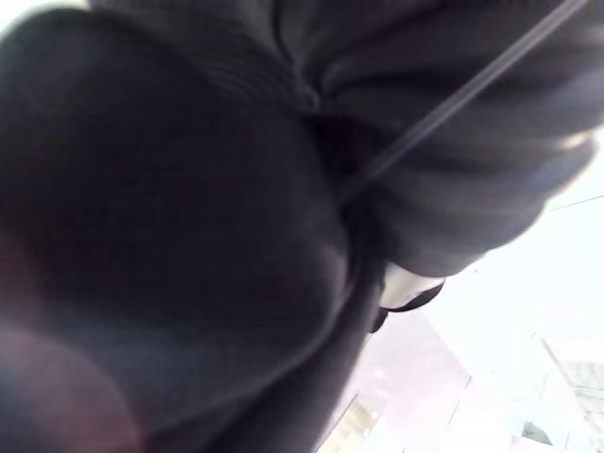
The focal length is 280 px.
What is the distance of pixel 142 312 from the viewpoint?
0.156 feet

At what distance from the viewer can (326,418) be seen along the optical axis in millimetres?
59

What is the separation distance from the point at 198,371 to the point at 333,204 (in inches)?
1.59

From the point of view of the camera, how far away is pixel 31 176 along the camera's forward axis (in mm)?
60

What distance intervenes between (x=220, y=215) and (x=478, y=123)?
0.158 ft

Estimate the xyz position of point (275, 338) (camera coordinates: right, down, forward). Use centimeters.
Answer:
(-0.6, 1.9, 5.2)

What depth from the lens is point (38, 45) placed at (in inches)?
1.78

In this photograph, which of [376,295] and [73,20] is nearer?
[73,20]

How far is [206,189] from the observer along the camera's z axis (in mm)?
51

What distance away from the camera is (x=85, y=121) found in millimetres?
46

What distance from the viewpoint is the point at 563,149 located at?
0.170 ft

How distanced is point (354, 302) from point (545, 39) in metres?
0.055

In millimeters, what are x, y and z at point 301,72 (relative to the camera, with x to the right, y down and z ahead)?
(-1, -30, 53)

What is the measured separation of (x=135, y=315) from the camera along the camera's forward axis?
0.047 meters

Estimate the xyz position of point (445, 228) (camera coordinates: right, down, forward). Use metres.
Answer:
(0.030, -0.002, 0.063)

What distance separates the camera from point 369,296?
0.066 metres

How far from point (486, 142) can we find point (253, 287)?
0.049 m

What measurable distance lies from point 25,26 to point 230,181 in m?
0.058

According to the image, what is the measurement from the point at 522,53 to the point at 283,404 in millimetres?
72
